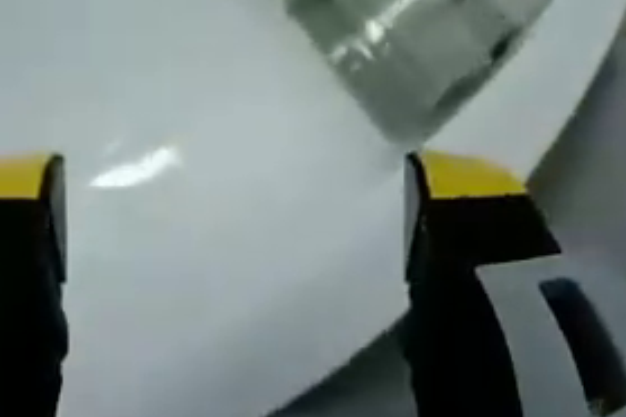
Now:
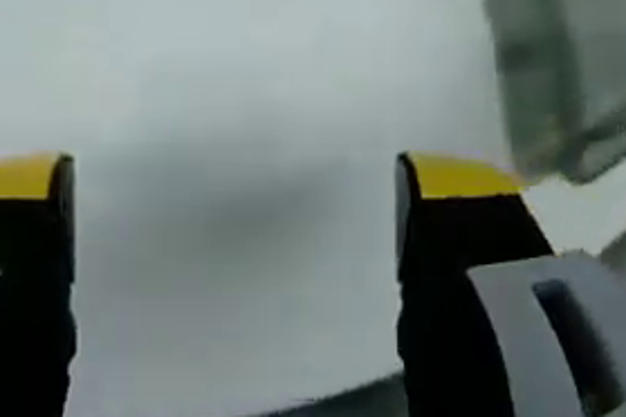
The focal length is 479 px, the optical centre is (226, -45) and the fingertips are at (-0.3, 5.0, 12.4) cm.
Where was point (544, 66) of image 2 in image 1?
[372, 63]
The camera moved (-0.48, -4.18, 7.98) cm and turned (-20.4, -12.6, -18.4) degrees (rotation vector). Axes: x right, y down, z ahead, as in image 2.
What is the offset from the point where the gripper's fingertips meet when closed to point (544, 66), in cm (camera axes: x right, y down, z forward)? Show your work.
In image 1: (372, 63)
Lens distortion: too large to triangulate
Depth ≈ 16.0 cm
Right of the camera ≈ 13.0 cm
Down from the camera ≈ 4.5 cm
From the fingertips = (right, down, depth) - fingertips = (13.0, 4.5, 16.0) - (-0.3, 5.0, 12.4) = (13.3, -0.5, 3.6) cm
Between the fingers? no
